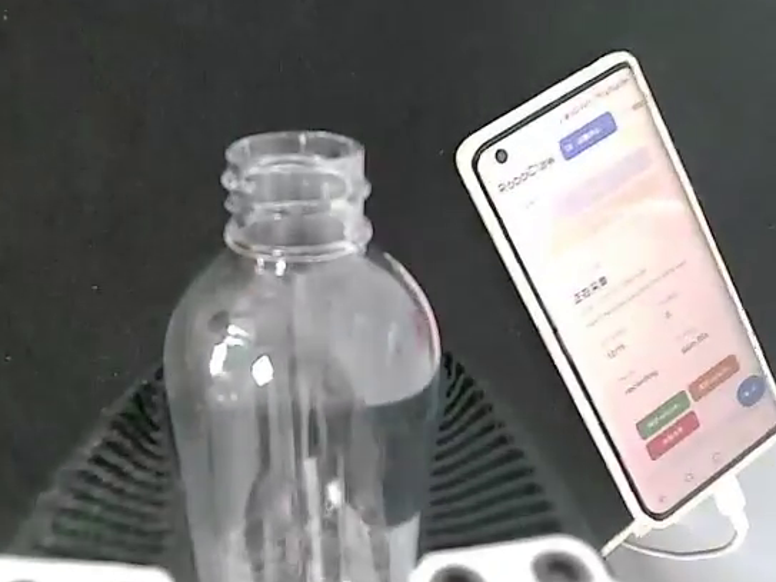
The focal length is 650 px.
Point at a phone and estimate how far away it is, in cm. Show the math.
Position in the image: (620, 279)
Opposite edges: (537, 95), (726, 474)
Size in the image = √((726 − 537)² + (474 − 95)²) = 424 px
Real size ≈ 15.5 cm
Distance = focal length × real size ÷ size in the image = 650 × 15.5 ÷ 424 = 23.8 cm
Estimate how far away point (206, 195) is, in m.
0.20
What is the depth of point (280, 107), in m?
0.20
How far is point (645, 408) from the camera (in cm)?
22.9
